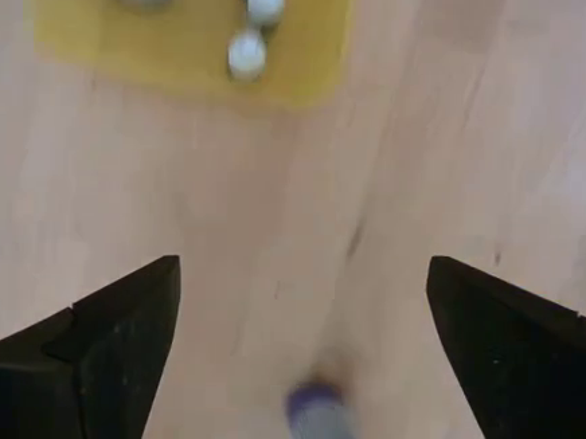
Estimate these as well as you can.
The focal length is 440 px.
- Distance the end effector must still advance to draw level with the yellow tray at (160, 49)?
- Approximately 15 centimeters
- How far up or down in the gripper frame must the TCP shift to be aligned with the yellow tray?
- 5 centimeters up
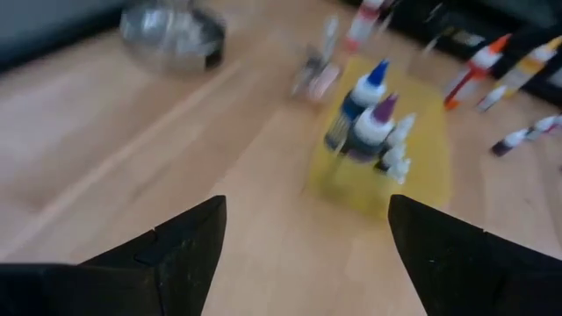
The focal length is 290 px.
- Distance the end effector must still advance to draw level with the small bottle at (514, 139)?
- Approximately 29 centimeters
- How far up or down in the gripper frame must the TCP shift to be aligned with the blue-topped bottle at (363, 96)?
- 2 centimeters up
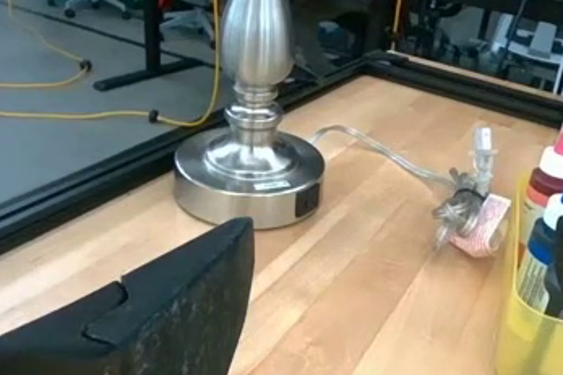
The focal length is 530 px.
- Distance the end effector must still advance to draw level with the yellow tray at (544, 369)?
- Approximately 12 centimeters
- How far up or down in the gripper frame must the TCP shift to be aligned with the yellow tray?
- 14 centimeters down
